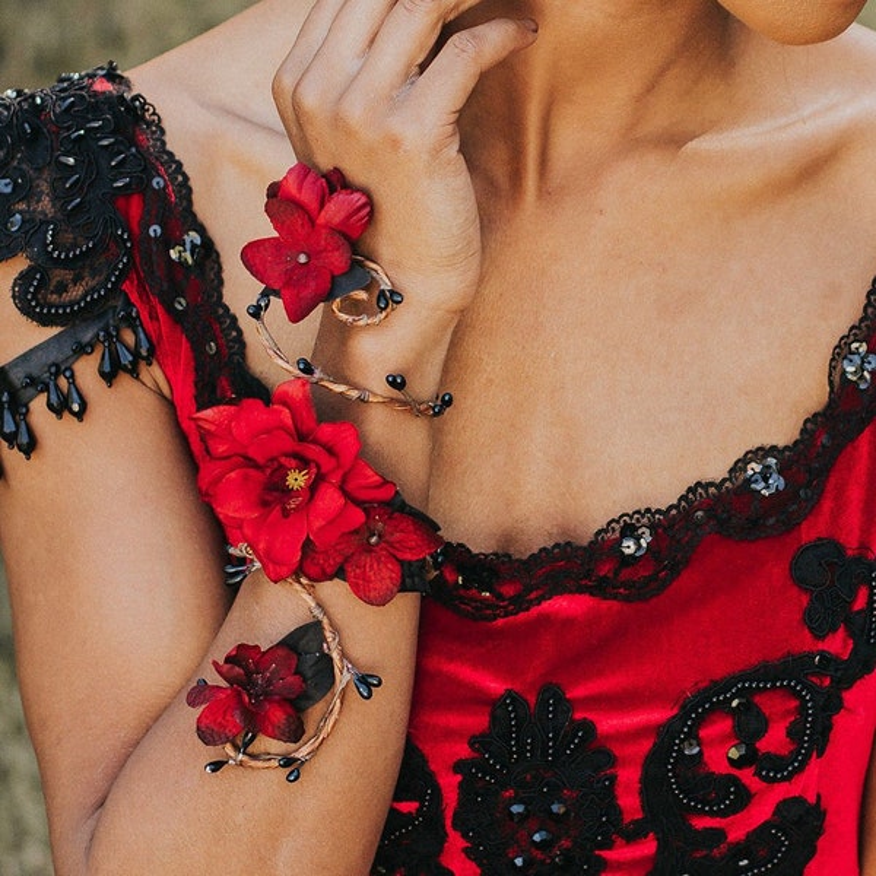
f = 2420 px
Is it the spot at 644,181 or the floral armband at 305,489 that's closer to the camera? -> The floral armband at 305,489
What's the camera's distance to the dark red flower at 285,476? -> 979 millimetres
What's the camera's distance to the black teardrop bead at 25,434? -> 1085 millimetres
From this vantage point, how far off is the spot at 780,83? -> 1147 millimetres
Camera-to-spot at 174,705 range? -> 1057 millimetres
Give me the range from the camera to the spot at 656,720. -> 1113 millimetres
